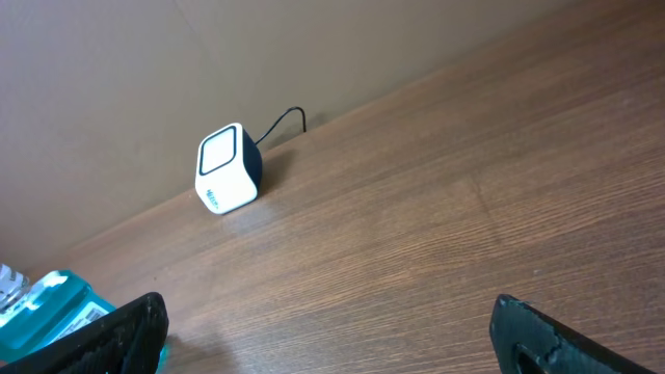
Check whether the blue mouthwash bottle at (49, 308) lies right of the TCP. no
